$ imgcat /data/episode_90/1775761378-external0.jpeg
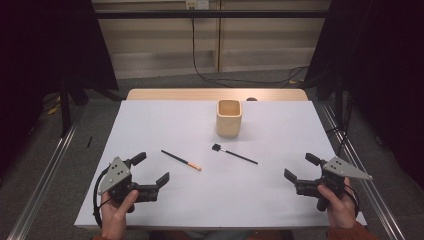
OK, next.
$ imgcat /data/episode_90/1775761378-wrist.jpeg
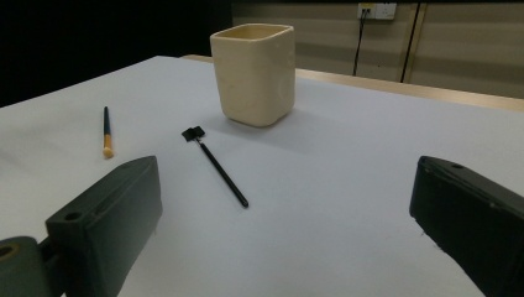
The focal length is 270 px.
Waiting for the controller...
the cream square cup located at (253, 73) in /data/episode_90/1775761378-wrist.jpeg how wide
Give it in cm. 9.8 cm
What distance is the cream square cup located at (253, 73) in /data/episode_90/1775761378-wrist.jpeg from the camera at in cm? 29.9 cm
